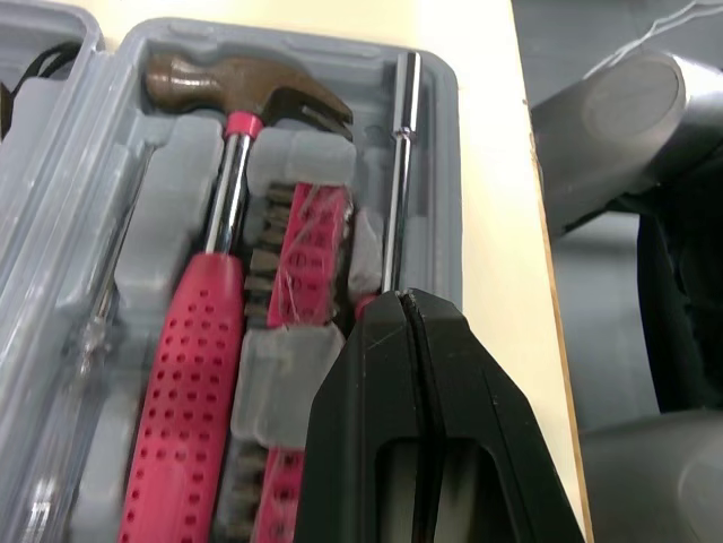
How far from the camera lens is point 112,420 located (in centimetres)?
11.6

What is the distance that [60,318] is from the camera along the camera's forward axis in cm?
11.9

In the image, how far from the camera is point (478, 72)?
19.3 cm

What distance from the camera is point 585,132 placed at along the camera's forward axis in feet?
0.973

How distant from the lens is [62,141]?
0.139 metres

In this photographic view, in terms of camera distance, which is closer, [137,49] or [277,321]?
[277,321]

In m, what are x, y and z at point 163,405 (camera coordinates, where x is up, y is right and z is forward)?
(-0.035, -0.052, 0.113)

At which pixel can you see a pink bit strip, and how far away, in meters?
(305, 259), 0.132 meters

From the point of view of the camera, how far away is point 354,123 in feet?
0.534

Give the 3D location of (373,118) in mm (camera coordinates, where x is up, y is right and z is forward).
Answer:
(56, 2, 164)

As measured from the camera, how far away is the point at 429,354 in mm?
70

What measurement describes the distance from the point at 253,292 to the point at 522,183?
0.109 meters

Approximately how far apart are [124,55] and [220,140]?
1.89 inches

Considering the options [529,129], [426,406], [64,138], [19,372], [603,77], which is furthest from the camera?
[603,77]

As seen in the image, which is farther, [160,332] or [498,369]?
[160,332]

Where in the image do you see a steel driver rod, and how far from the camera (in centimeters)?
(398, 170), 15.3 centimeters

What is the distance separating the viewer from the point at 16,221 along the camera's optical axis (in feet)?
0.419

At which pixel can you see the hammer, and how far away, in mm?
(227,192), 141 mm

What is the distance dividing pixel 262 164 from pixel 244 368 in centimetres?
6.6

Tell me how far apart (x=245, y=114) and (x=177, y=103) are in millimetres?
26
